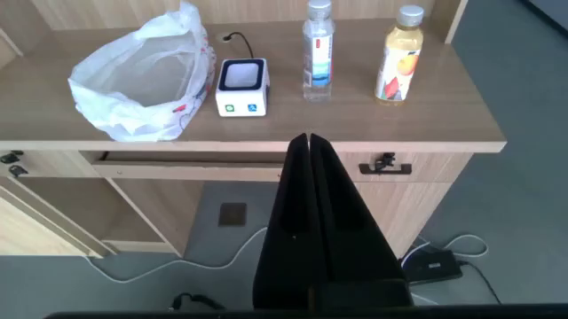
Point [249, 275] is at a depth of 0.97 meters.
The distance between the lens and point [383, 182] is 0.64 meters.
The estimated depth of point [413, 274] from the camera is 1.08 meters.
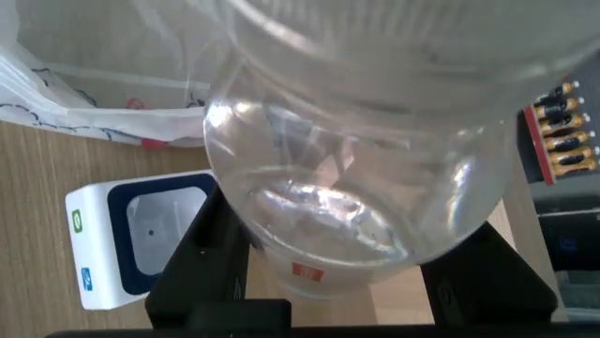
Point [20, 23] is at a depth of 0.24 meters.
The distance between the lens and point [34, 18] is 0.25 meters.
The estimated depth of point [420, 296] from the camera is 0.39 meters.
